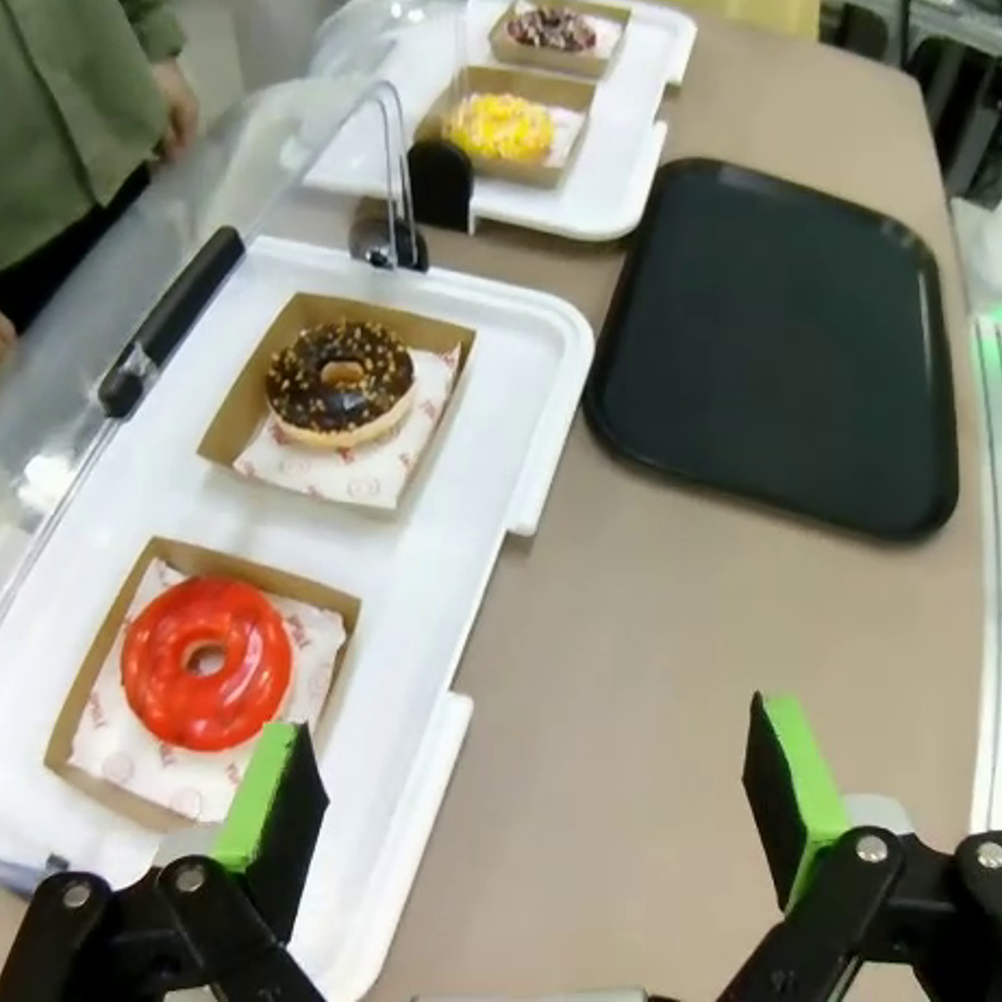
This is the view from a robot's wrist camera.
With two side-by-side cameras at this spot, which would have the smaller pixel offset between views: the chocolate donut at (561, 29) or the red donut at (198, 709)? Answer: The chocolate donut.
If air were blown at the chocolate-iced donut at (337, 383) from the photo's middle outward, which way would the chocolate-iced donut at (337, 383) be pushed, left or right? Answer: Left.
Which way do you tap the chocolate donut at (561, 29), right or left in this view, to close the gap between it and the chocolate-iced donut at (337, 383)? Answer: Left.
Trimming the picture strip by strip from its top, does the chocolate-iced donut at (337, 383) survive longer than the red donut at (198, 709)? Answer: No.
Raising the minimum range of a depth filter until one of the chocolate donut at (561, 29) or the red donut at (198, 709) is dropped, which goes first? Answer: The red donut.
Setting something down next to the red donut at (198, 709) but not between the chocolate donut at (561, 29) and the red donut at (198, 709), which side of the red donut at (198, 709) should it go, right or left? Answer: Left.
